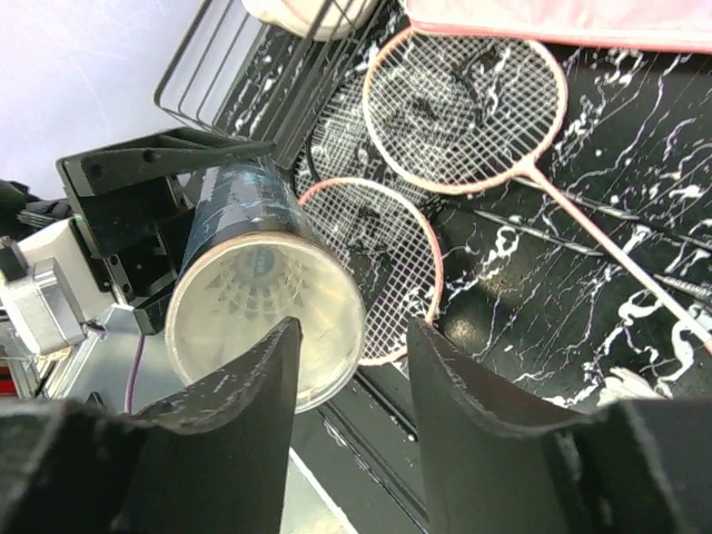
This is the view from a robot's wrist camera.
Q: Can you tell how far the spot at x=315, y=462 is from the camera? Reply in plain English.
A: Approximately 503 mm.
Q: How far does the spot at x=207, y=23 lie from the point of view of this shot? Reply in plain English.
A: It's 657 mm away.
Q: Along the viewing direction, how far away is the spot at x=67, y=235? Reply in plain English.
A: About 253 mm from the camera.
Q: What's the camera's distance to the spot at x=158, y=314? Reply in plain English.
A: Close to 283 mm.
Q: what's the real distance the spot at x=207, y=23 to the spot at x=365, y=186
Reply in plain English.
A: Around 390 mm.
